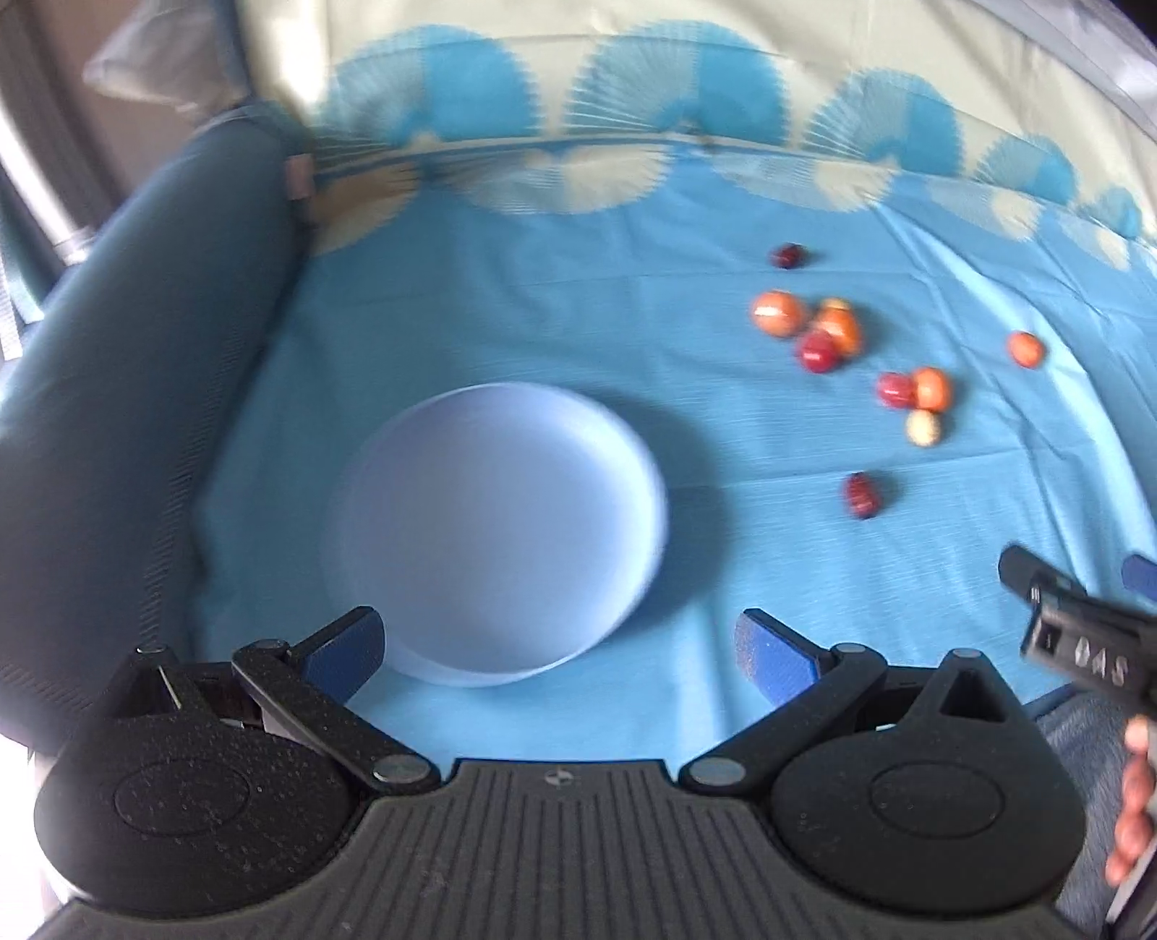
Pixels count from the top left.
Tell me whether the dark teal cushion at (145, 406) is left or right of the pale lavender plate at (406, 579) in the image. -> left
To get to the pale lavender plate at (406, 579), does the dark teal cushion at (145, 406) need to travel up or down in the frame? -> down
For grasp planning: is the width of the pale lavender plate at (406, 579) less than 10 centimetres? -> nope
